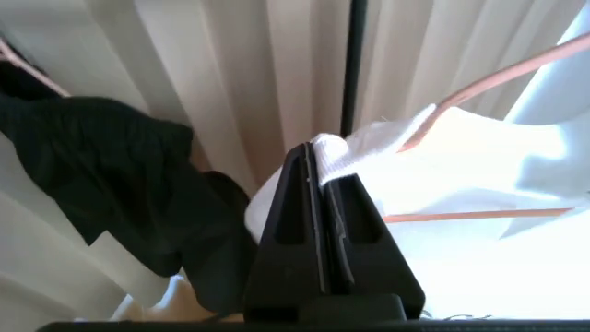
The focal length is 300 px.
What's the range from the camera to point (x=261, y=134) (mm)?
~782 mm
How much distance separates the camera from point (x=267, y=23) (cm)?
~57 cm
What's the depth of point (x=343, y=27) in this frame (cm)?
~62 cm
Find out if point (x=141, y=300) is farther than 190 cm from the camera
no
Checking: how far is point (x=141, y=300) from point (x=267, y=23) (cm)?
~111 cm
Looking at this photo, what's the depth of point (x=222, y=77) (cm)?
~63 cm
